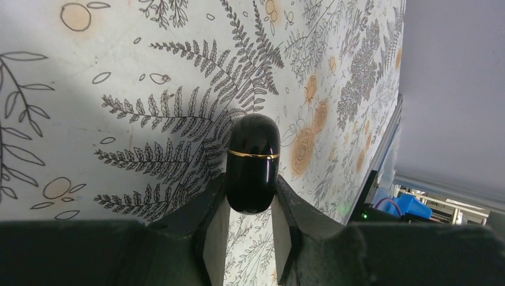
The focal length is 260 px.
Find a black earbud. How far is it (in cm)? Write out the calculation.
Location: (255, 140)
Endpoints: (245, 213), (259, 114)
Apparent size = √((259 - 245)² + (213 - 114)²) = 100 px
True size ≈ 4.2 cm
Depth = focal length × true size / apparent size = 260 × 4.2 / 100 = 10.9 cm
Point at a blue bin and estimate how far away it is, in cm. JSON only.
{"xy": [411, 205], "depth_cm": 80.1}
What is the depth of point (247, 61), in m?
0.15
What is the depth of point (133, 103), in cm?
10.0
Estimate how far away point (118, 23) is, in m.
0.09
